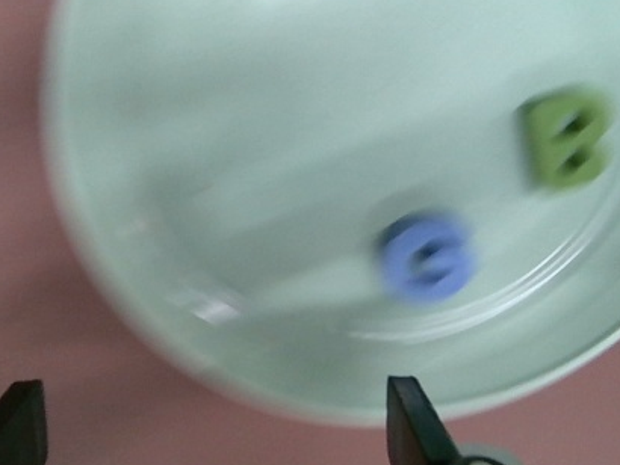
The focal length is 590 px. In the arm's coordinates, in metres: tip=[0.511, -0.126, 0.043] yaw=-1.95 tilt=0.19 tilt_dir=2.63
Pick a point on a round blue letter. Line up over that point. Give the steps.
Round blue letter: pixel (430, 258)
Going straight down, the gripper lands at: (223, 330)
Offset right in the image ~ 0.069 m
Offset up in the image ~ 0.021 m
Image right, in the arm's axes = (cos(yaw), sin(yaw)) = (cos(-1.95), sin(-1.95)) = (-0.370, -0.929)
Image up, in the arm's axes = (-sin(yaw), cos(yaw)) = (0.929, -0.370)
Move = offset right * image right + offset up * image up = 0.069 * (-0.370, -0.929) + 0.021 * (0.929, -0.370) = (-0.006, -0.072) m
Goal = tip + move = (0.511, -0.126) + (-0.006, -0.072) = (0.505, -0.198) m
Length of the move = sqrt((-0.006)**2 + (-0.072)**2) = 0.072 m
Lined up to begin with (within 0.02 m)? 0.072 >= 0.02, so no
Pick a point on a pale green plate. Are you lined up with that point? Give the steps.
Pale green plate: pixel (266, 40)
Going straight down, the gripper lands at: (223, 330)
Offset right in the image ~ 0.015 m
Offset up in the image ~ 0.092 m
Image right, in the arm's axes = (cos(yaw), sin(yaw)) = (cos(-1.95), sin(-1.95)) = (-0.370, -0.929)
Image up, in the arm's axes = (-sin(yaw), cos(yaw)) = (0.929, -0.370)
Move = offset right * image right + offset up * image up = 0.015 * (-0.370, -0.929) + 0.092 * (0.929, -0.370) = (0.080, -0.048) m
Goal = tip + move = (0.511, -0.126) + (0.080, -0.048) = (0.591, -0.174) m
Length of the move = sqrt(0.080**2 + (-0.048)**2) = 0.093 m
Lined up (within 0.02 m)? 0.093 >= 0.02, so no
